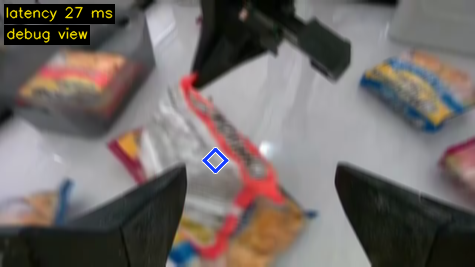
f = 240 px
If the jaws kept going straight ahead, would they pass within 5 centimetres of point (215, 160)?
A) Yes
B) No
A

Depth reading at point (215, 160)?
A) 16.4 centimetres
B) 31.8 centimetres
A

